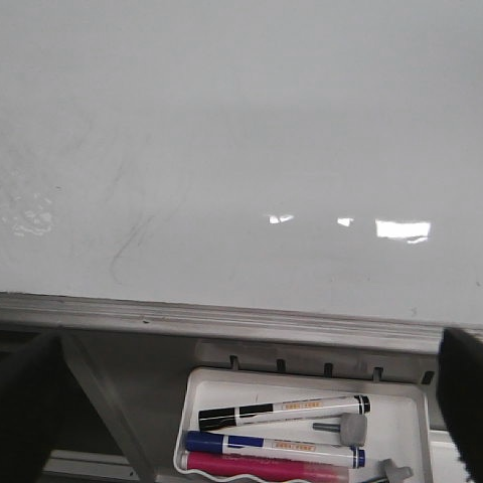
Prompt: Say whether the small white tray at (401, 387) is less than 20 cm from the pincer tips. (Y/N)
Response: N

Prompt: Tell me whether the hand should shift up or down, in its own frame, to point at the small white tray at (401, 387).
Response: down

